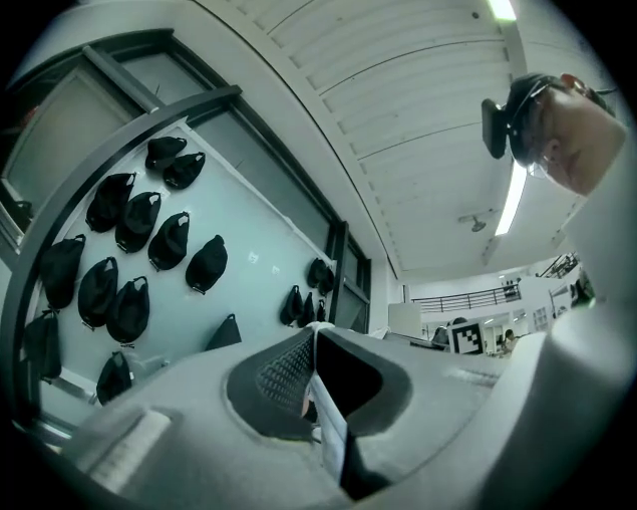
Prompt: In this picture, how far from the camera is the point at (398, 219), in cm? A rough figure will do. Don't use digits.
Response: two hundred two centimetres

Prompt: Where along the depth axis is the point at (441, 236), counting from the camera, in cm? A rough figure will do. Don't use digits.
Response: two hundred nine centimetres

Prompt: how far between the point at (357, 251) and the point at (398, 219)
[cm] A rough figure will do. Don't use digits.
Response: seventy-seven centimetres

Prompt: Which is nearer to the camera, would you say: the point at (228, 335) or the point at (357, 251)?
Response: the point at (228, 335)

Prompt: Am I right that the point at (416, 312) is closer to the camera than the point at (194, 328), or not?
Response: no

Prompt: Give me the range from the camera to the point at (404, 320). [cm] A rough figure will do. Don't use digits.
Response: one hundred seventy-one centimetres

